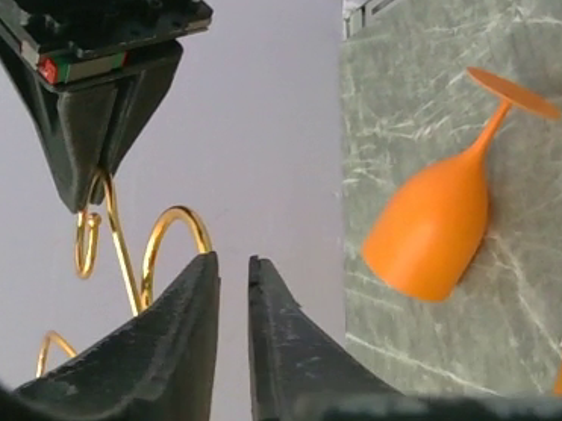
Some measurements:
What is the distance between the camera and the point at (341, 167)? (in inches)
Around 28.3 in.
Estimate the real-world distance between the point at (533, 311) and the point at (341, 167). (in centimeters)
28.8 cm
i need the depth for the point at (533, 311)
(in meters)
Approximately 0.486 m.
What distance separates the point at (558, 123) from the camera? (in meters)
That's 0.484 m.
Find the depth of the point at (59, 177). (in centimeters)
It's roughly 27.9 cm from the lens.
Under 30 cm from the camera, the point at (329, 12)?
No
